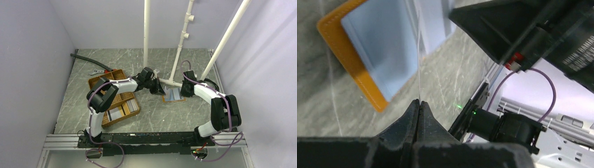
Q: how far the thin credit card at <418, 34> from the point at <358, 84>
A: 7.9 centimeters
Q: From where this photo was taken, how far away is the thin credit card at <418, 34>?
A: 19.5 centimeters
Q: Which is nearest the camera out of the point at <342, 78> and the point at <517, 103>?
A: The point at <342, 78>
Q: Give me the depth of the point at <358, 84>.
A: 15.4 centimeters
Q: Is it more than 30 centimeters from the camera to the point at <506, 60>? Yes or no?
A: No
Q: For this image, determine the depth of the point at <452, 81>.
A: 33.2 centimeters
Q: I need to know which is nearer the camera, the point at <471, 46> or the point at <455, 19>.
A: The point at <455, 19>
